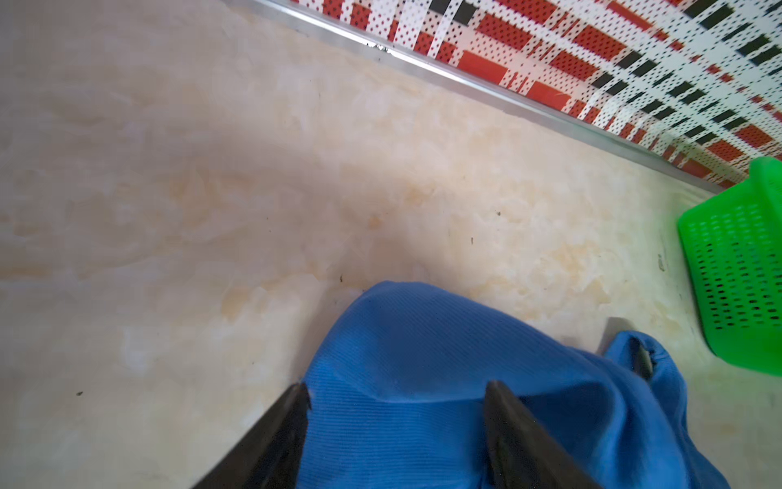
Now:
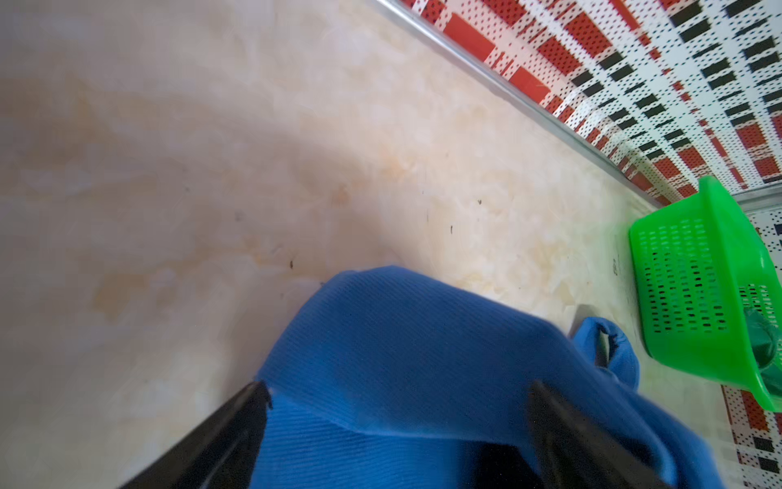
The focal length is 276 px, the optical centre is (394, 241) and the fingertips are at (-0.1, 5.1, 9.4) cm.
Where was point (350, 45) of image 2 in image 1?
[376, 103]
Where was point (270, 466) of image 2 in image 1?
[321, 417]
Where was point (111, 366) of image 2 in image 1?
[232, 352]
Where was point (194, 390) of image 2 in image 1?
[281, 369]
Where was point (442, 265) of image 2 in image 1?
[465, 272]
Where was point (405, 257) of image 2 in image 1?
[431, 268]
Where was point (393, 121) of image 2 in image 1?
[414, 157]
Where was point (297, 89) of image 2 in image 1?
[337, 147]
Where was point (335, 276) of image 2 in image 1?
[373, 286]
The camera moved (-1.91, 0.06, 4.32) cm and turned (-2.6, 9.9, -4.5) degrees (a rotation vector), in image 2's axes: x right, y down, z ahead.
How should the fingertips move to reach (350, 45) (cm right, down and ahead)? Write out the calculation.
Same point in image 1: (376, 103)
Lens distortion: small
With the camera's turn undone = (376, 103) rotated by (2.6, -9.9, 4.5) degrees = (338, 80)
Parallax in y = 80 - 45 = 35 px
Pixels from centre = 80 - 241 = -161 px
Depth = (focal length * move down - pixels from centre * move ahead) / parallax = (276 * 0.06 - (-161) * 4.32) / 35 = (16.56 - (-695.52)) / 35 = 712.08 / 35 = 20.3 cm
Right of the camera ~ -3.3 cm
Down from the camera ~ -13.5 cm
Offset = (right, down, depth) - fingertips = (-3.3, -13.5, 20.3) - (-0.1, 5.1, 9.4) = (-3.2, -18.6, 10.9) cm
If I closed now, would that point be between the fingertips? no
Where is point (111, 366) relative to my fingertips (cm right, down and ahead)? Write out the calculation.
Same point in image 1: (232, 352)
Lens distortion: small
With the camera's turn undone = (232, 352) rotated by (2.6, -9.9, 4.5) degrees = (154, 335)
Parallax in x = 154 - 111 = 43 px
Pixels from centre = 154 - 394 = -240 px
Depth = (focal length * move right - pixels from centre * move ahead) / parallax = (276 * (-1.91) - (-240) * 4.32) / 43 = (-527.16 - (-1036.8)) / 43 = 509.64 / 43 = 11.9 cm
Right of the camera ~ -12.3 cm
Down from the camera ~ 5.1 cm
Offset = (right, down, depth) - fingertips = (-12.3, 5.1, 11.9) - (-0.1, 5.1, 9.4) = (-12.2, 0.0, 2.5) cm
If I closed now, would that point be between the fingertips? no
